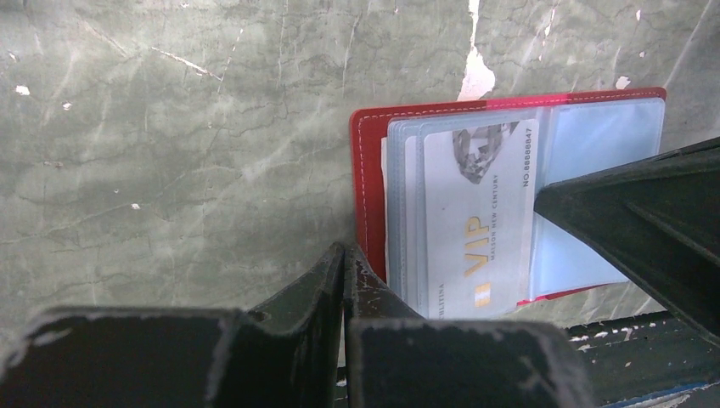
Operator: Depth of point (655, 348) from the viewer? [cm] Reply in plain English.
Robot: Measured from the camera, point (655, 348) is 24.1 centimeters away.
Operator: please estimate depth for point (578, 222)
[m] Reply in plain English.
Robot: From where the picture was taken, point (578, 222) is about 0.152 meters away.
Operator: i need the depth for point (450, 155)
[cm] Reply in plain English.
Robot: The camera is separated from point (450, 155) by 13.8 centimeters.
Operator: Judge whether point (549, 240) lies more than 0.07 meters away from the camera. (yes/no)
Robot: Yes
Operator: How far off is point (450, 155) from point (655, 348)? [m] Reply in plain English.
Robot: Going straight from point (655, 348) to point (450, 155) covers 0.223 meters.
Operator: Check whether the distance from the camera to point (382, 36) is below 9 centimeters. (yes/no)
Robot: No
